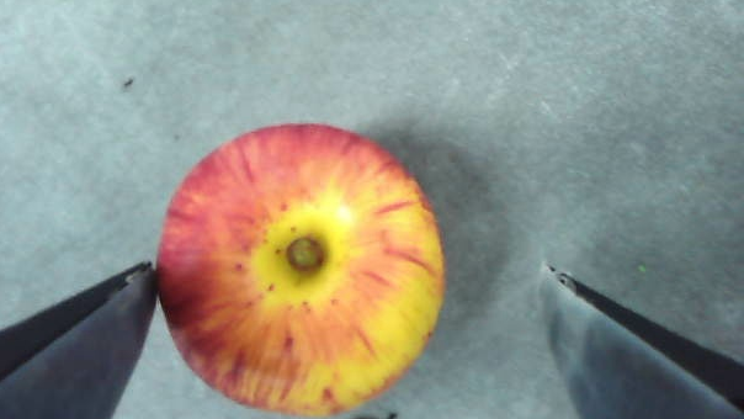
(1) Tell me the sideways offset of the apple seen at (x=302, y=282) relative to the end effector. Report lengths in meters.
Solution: Left by 0.012 m
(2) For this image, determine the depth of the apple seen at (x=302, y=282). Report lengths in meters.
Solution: Approximately 0.114 m
